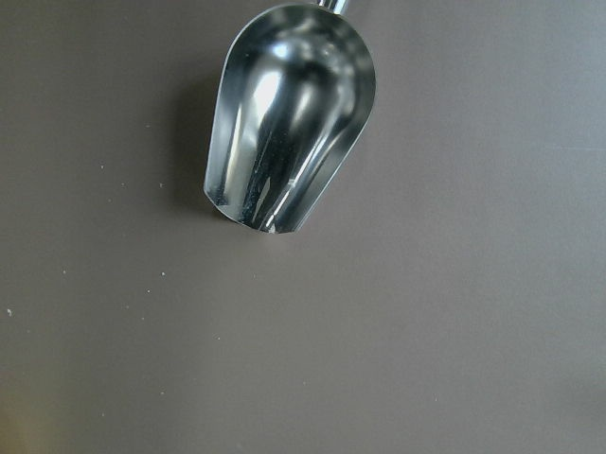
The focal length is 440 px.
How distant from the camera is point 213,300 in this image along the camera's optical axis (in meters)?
0.319

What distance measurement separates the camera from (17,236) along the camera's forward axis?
0.314 metres

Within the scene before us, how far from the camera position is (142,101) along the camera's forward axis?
315mm

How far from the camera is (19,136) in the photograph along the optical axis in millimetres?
312

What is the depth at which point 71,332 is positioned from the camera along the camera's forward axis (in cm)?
31.7

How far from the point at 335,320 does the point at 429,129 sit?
0.514ft

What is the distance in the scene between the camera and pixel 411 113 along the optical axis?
1.052 ft

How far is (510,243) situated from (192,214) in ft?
0.773

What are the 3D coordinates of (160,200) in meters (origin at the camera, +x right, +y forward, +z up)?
(-0.104, 0.317, 0.018)

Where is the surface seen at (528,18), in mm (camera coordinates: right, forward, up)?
(166, 322, 153)

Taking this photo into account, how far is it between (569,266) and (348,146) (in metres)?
0.192

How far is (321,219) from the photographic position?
32.1 centimetres

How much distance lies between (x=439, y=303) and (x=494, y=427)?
0.104 metres

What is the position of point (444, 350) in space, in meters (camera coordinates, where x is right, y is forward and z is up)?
(0.104, 0.326, -0.093)

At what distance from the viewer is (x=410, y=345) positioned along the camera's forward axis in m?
0.325

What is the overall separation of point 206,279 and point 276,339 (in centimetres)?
6.7

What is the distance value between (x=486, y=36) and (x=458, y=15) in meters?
0.025

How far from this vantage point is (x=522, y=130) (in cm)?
32.4

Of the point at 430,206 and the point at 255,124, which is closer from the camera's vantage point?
the point at 255,124

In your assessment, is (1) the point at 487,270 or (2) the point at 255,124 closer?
(2) the point at 255,124
